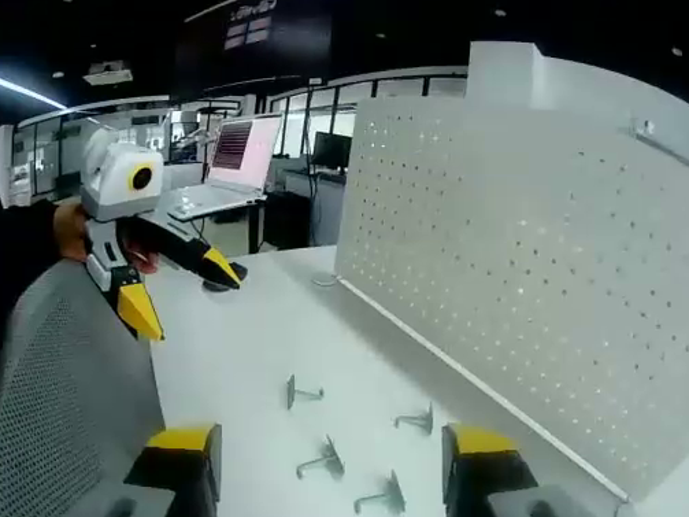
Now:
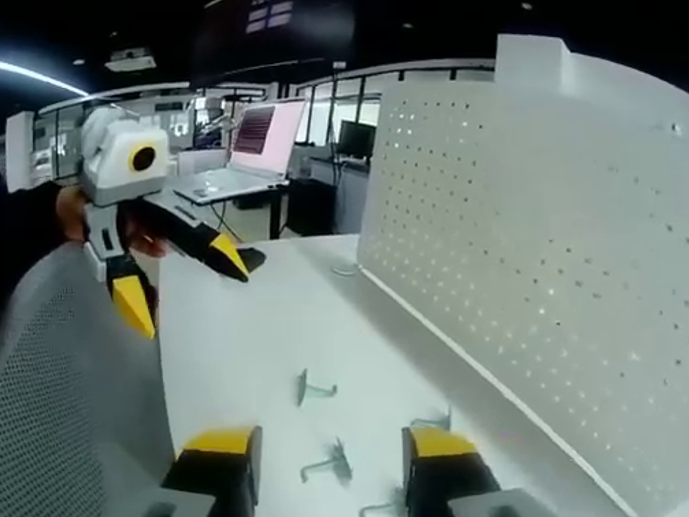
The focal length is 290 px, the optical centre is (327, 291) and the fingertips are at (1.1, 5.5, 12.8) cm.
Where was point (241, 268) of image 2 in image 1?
[234, 277]
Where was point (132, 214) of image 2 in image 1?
[127, 231]
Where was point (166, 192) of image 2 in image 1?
[159, 210]
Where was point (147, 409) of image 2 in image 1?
[144, 415]
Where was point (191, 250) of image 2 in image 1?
[184, 263]
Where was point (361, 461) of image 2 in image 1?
[351, 456]
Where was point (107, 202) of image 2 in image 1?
[108, 218]
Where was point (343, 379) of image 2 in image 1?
[328, 382]
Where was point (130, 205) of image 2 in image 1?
[127, 222]
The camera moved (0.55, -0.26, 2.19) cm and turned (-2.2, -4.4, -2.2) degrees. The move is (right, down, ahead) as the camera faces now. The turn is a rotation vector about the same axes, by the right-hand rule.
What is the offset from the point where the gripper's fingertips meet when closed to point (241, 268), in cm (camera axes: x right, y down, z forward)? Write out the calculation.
In image 1: (234, 277)
Lens distortion: too large to triangulate
Estimated depth ≈ 24.6 cm
Right of the camera ≈ -7.5 cm
Down from the camera ≈ -2.0 cm
From the fingertips = (right, down, depth) - fingertips = (-7.5, -2.0, 24.6) - (1.1, 5.5, 12.8) = (-8.6, -7.5, 11.8) cm
Between the fingers? no
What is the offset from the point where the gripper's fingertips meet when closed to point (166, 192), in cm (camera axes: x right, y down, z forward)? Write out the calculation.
In image 1: (159, 210)
Lens distortion: too large to triangulate
Estimated depth ≈ 24.2 cm
Right of the camera ≈ -15.9 cm
Down from the camera ≈ -9.7 cm
From the fingertips = (right, down, depth) - fingertips = (-15.9, -9.7, 24.2) - (1.1, 5.5, 12.8) = (-17.0, -15.2, 11.4) cm
Between the fingers? no
